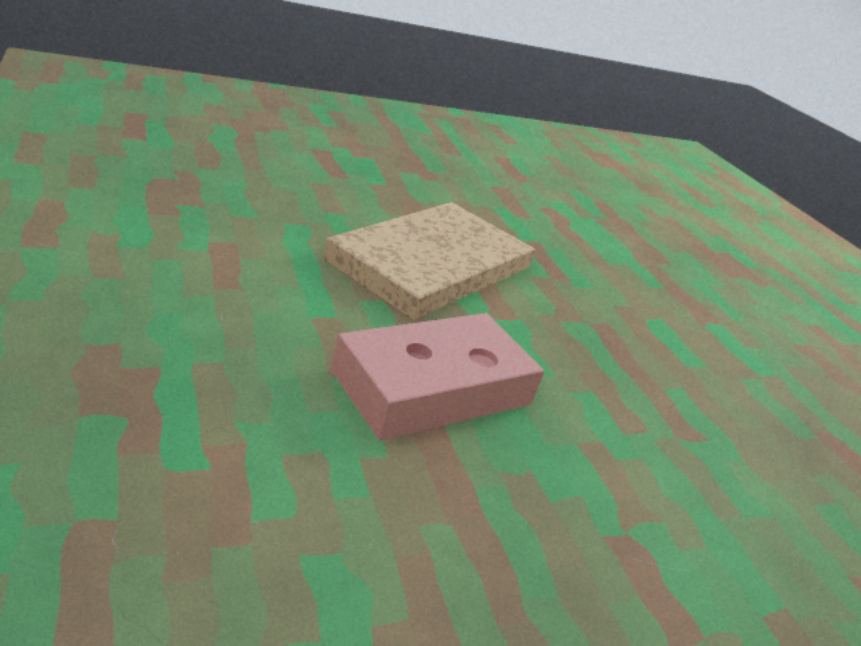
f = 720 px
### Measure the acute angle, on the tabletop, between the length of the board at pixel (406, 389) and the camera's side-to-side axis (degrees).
31

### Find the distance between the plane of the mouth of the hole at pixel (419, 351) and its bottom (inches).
0.2

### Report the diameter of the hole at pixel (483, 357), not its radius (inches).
0.5

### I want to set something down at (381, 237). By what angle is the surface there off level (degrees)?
0

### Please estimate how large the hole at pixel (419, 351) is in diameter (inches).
0.4

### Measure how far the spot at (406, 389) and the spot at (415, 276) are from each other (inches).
3.8

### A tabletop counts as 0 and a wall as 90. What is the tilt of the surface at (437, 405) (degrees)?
90

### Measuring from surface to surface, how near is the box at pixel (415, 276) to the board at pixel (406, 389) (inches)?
1.0

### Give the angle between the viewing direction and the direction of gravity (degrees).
58

